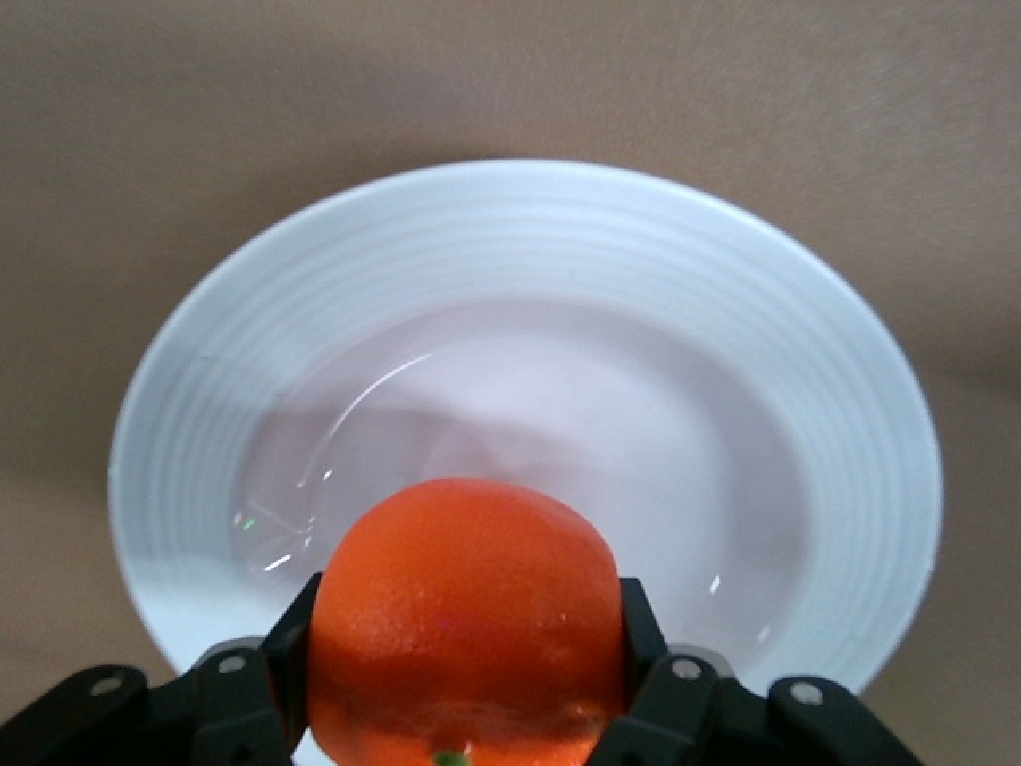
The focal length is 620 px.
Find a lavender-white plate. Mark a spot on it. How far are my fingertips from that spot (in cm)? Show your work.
Where the fingertips would meet: pixel (476, 623), depth ≈ 16.4 cm
Lavender-white plate: pixel (830, 399), depth ≈ 15.9 cm
Forward = object depth - fingertip depth = 15.9 - 16.4 = -0.5 cm
Right of the fingertips ≈ 9.2 cm
Down from the fingertips ≈ -6.0 cm
Total distance = sqrt(forward^2 + right^2 + down^2) = sqrt((-0.5)^2 + 9.2^2 + (-6.0)^2) = 11.0 cm
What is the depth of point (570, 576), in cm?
13.1
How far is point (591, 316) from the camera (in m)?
0.154
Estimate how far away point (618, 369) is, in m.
0.164
